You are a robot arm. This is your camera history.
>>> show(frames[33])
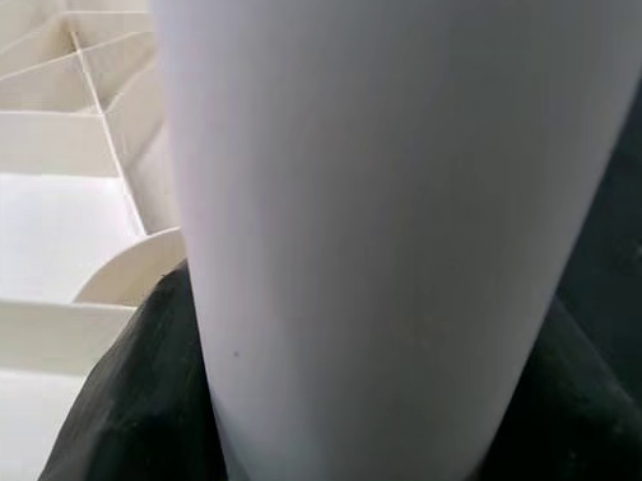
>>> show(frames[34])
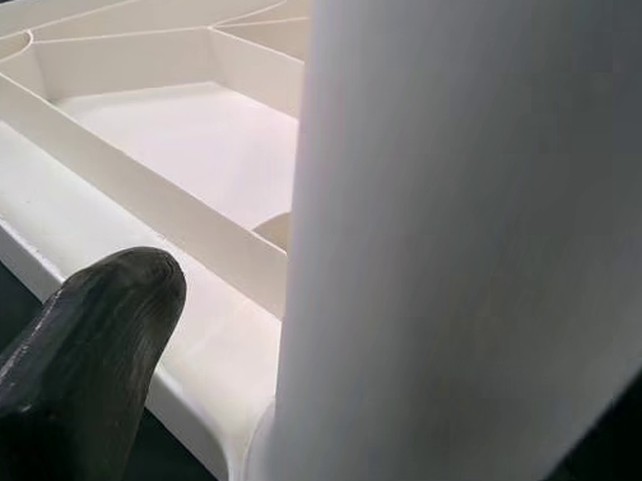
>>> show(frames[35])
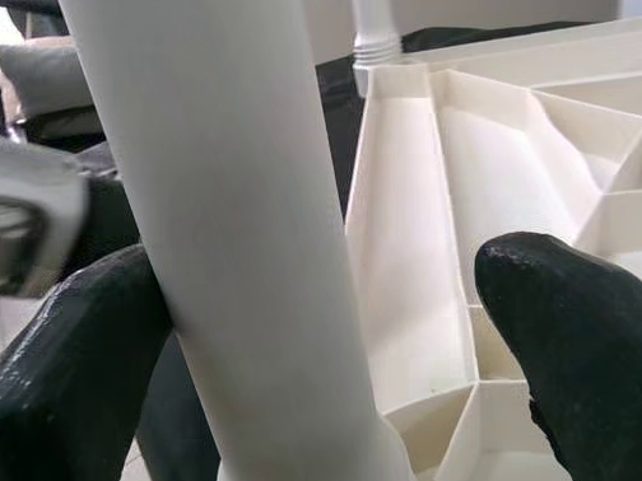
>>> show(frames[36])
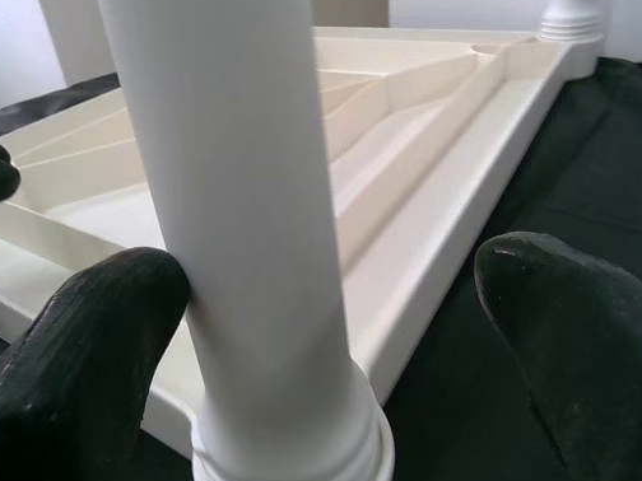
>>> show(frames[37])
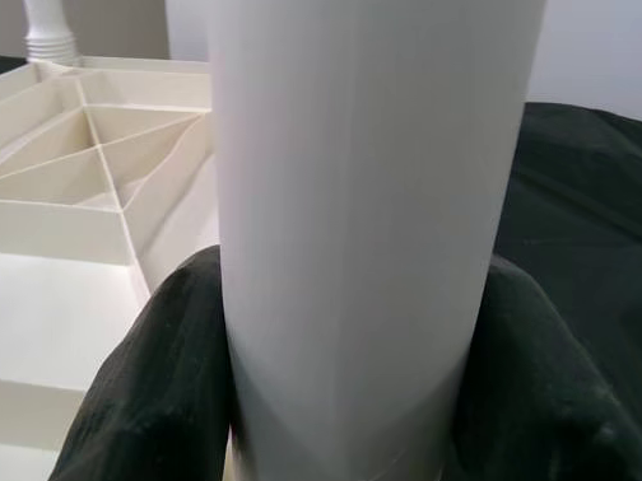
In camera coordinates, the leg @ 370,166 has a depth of 0.052m.
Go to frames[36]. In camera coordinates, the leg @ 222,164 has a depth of 0.081m.
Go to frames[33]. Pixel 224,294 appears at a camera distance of 0.053m.
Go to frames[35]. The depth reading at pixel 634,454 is 0.066m.
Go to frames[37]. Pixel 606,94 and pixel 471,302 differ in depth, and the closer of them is pixel 471,302.
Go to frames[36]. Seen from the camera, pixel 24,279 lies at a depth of 0.236m.
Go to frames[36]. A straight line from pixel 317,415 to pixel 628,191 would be 0.262m long.
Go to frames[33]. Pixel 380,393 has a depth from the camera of 0.054m.
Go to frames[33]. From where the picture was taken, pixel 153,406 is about 0.055m away.
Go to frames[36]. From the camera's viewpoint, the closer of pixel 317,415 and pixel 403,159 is pixel 317,415.
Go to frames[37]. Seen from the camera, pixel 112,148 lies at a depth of 0.311m.
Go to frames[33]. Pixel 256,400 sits 0.057m from the camera.
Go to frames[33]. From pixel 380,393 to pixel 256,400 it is 0.013m.
